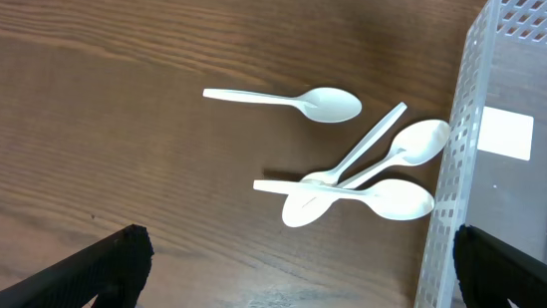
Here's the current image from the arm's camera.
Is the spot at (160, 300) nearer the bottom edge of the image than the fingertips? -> Yes.
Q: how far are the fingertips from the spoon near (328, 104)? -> About 9.7 inches.
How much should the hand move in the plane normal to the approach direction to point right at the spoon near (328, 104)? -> 1.2 inches right, then 2.0 inches down.
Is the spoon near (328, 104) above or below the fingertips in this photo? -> Above.
